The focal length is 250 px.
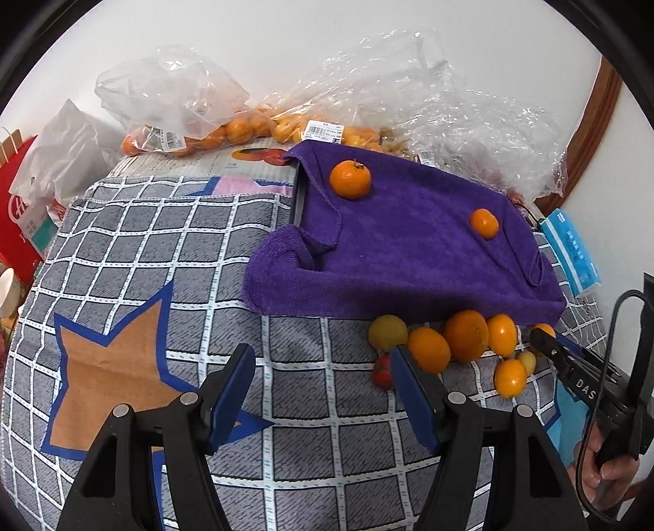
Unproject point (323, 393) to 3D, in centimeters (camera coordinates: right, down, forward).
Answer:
(0.1, 6.9, 14.7)

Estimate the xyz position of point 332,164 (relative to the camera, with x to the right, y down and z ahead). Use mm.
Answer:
(12, -141, 273)

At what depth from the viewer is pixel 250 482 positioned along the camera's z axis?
0.339 feet

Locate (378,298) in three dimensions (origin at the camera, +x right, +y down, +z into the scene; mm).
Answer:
(38, 10, 166)

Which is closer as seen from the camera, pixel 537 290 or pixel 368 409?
pixel 368 409

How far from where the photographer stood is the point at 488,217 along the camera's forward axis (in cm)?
25.8

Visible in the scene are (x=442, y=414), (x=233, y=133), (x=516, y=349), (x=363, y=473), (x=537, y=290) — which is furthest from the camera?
(x=233, y=133)

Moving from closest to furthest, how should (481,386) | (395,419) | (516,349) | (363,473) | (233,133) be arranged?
(363,473)
(395,419)
(481,386)
(516,349)
(233,133)

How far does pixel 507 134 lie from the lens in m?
0.244

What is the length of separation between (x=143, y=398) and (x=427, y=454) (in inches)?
7.46

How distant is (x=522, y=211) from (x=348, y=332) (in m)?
0.423

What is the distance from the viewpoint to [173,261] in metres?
0.182

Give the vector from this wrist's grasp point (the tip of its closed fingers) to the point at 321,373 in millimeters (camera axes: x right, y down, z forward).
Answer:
(-1, 23, 25)

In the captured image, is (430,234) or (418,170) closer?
(430,234)

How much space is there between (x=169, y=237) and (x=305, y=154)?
0.536 ft

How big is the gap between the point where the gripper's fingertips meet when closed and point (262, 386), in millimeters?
46

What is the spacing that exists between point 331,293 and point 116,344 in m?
0.159

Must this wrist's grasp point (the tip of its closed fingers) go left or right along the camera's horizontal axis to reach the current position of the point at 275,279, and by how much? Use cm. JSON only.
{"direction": "left", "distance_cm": 2.9}

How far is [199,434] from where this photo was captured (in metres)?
0.059

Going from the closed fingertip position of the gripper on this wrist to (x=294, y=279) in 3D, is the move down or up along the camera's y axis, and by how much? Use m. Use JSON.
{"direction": "up", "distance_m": 0.037}

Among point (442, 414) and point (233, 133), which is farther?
point (233, 133)

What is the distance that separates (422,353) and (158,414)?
152mm

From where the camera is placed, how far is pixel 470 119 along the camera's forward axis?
0.262 meters

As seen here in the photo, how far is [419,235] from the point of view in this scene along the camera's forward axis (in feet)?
0.814

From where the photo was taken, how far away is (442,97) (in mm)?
269

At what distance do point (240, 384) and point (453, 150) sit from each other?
39.3cm

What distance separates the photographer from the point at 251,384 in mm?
140
